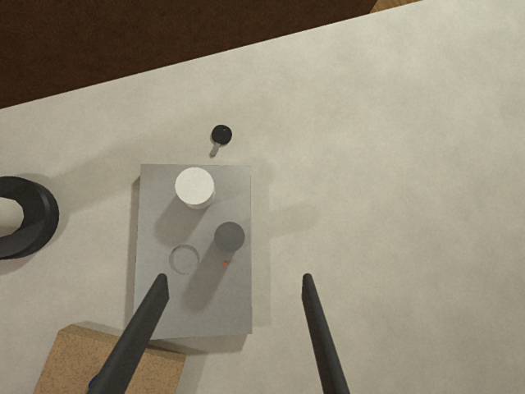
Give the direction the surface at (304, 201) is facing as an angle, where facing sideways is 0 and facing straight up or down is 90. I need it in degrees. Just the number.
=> 90
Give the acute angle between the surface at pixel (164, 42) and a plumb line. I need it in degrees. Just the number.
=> 0
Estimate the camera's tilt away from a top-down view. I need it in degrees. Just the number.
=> 12
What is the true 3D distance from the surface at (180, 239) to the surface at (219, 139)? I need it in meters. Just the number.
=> 0.13
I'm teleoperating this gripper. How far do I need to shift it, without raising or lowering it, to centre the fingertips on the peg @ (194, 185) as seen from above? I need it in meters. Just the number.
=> 0.08
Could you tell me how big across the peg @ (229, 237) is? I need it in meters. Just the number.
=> 0.03
